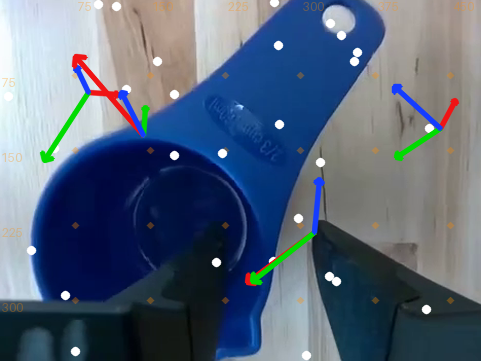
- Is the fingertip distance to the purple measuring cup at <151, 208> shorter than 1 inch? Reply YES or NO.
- NO
